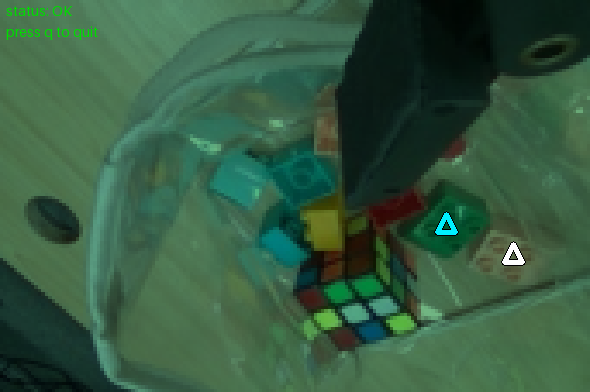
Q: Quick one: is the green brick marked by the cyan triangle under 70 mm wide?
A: Yes.
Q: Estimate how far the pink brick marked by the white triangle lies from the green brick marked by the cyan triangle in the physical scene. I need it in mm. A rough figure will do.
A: 44 mm.
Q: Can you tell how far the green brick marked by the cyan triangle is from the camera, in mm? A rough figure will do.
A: 321 mm.
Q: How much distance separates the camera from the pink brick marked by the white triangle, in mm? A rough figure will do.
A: 320 mm.
